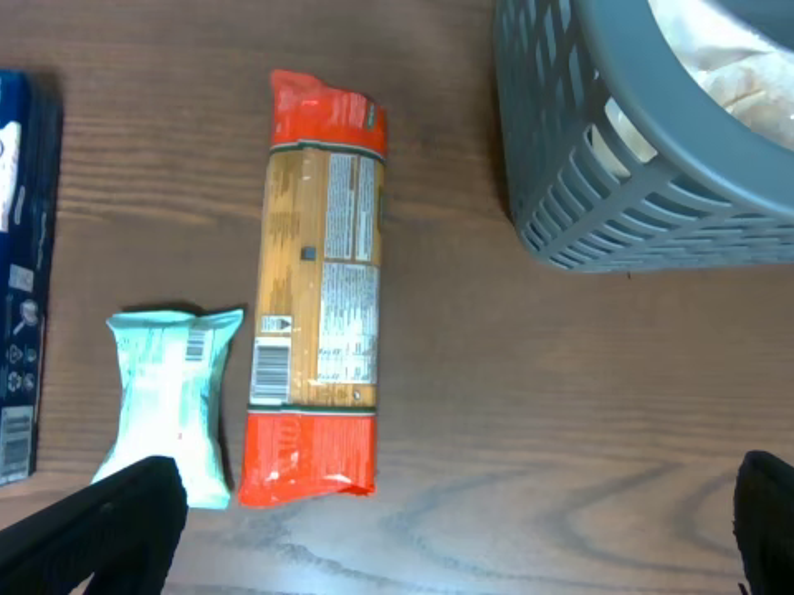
(1) Which side of the orange-ended packet at pixel (313, 394), left or right from the camera's view, can a gripper come in from sideways with no risk of bumping the teal packet at pixel (171, 341)?
Solution: Right.
(2) Pulling the teal packet at pixel (171, 341) to centre it in the picture: is the leading edge its left or right side?
Solution: Right.
(3) Which way, right or left, should a helper shove the orange-ended packet at pixel (313, 394), as seen by the camera, so the gap between it and the gripper shrinks?
Solution: Right.
